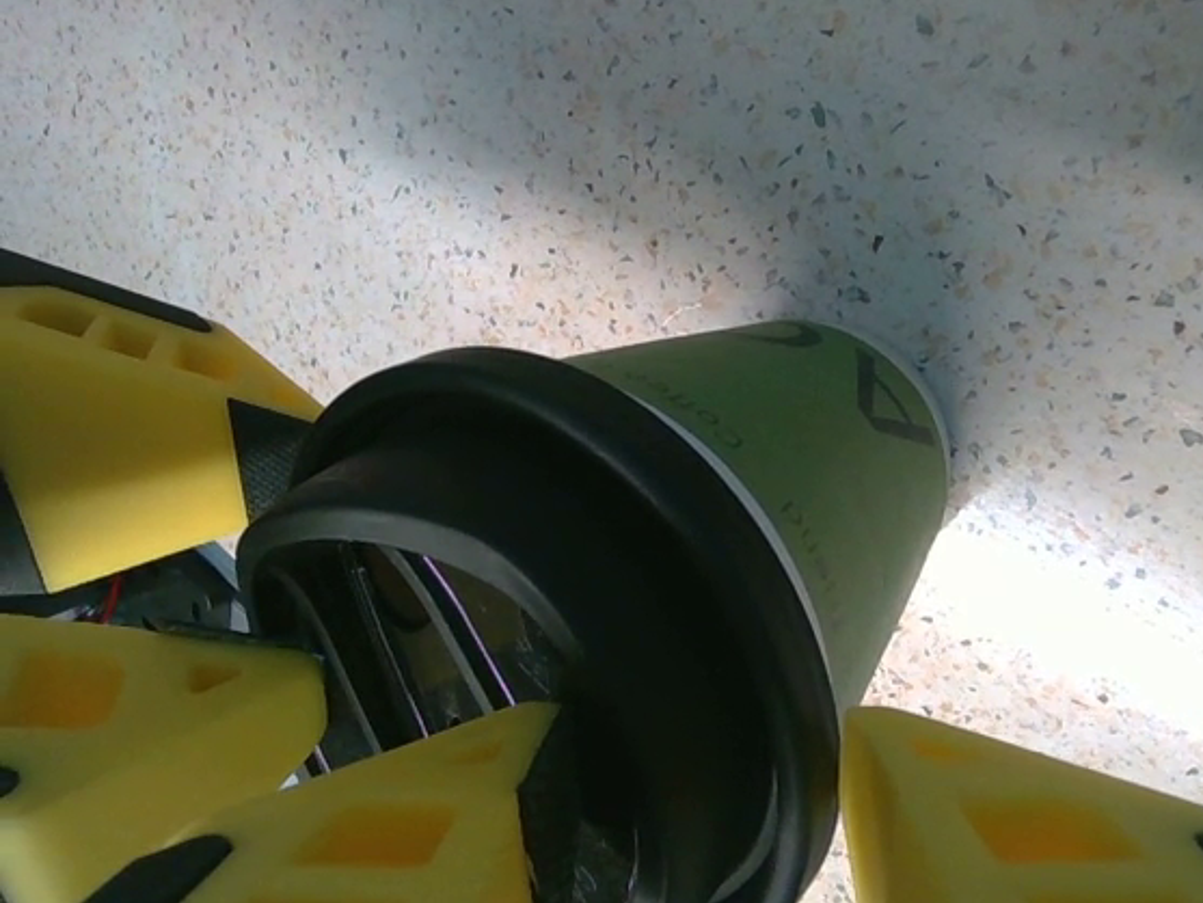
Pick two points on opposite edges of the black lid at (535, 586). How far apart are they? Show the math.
Physical span ~ 8.1 cm
Endpoints: (329, 410), (828, 837)
Span in pixels = sqrt((828 - 329)**2 + (837 - 410)**2) = 657 px
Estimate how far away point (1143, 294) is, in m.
0.16
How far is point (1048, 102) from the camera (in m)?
0.15
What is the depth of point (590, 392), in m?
0.10
